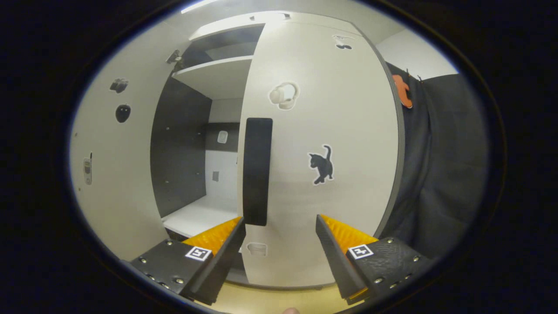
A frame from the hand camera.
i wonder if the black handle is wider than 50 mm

nope

